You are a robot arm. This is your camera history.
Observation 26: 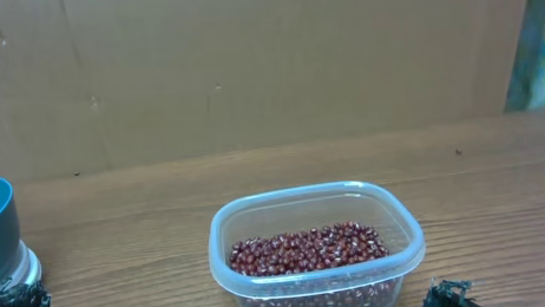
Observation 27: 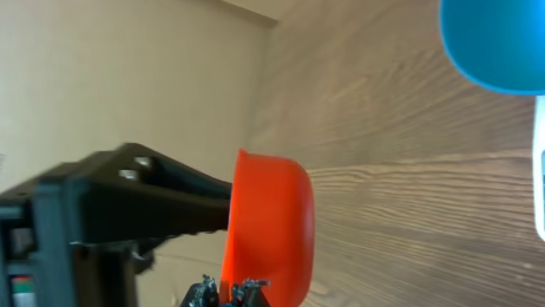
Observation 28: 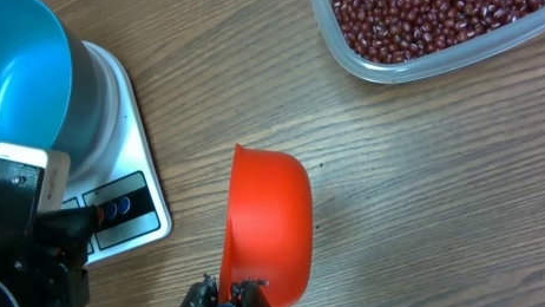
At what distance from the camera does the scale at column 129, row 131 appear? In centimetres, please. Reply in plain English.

It's 34.4 cm away.

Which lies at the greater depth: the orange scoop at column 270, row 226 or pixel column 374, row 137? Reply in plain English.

Pixel column 374, row 137 is deeper.

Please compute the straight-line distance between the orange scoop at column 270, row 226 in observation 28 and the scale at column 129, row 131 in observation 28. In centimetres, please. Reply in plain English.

It comes to 25.8 cm.

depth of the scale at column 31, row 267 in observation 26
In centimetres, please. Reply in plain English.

It's roughly 35.6 cm from the lens.

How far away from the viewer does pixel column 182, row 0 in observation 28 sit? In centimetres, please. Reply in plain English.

Somewhere near 37.8 cm.

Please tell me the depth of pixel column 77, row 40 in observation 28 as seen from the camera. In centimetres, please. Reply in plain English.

Approximately 29.5 cm.

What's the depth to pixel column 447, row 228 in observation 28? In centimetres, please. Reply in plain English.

I'd say 30.0 cm.

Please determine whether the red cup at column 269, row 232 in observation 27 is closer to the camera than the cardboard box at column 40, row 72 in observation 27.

Yes

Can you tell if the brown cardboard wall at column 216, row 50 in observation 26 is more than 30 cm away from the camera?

Yes

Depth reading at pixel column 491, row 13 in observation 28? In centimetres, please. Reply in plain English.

Around 27.1 cm.

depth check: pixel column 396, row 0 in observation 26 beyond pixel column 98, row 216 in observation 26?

Yes

